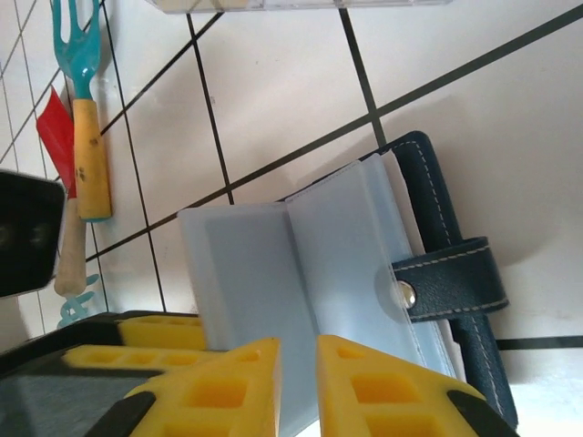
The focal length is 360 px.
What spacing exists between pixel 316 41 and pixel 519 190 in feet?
0.36

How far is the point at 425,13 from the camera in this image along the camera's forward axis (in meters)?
0.14

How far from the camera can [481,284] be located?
11.0 centimetres

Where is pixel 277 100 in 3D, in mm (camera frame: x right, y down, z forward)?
(-7, -64, 188)

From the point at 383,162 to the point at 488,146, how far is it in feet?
0.12

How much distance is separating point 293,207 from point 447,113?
73 mm

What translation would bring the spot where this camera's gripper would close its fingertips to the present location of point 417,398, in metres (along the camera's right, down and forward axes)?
(0.020, -0.004, -0.031)

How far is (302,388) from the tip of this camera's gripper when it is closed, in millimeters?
59

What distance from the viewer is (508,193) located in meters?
0.12

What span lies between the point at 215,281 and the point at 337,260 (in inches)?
1.94

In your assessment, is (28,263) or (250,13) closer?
(28,263)

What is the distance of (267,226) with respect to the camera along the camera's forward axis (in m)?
0.16

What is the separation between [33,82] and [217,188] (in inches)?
14.02

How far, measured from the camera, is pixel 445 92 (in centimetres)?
13.6

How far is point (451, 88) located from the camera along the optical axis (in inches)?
5.29

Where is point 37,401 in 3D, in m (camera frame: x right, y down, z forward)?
(-0.066, 0.047, 0.093)

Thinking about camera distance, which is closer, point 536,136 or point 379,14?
point 536,136

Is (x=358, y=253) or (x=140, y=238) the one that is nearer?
(x=358, y=253)

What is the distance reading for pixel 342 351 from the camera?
79mm

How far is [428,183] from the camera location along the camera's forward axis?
121 millimetres

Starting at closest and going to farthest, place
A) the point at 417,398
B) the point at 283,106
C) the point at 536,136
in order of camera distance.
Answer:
the point at 417,398, the point at 536,136, the point at 283,106

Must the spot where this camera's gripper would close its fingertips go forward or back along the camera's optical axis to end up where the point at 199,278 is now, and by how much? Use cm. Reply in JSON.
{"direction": "forward", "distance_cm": 3.5}

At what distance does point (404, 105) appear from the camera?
14.6cm

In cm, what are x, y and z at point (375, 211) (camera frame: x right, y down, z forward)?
(3.1, -0.4, 13.2)

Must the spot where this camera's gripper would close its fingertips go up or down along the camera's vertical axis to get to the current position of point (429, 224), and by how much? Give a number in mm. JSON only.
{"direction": "up", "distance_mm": 34}

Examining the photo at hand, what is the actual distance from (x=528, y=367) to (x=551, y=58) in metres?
0.10

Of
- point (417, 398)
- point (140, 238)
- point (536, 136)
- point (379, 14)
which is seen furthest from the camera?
point (140, 238)
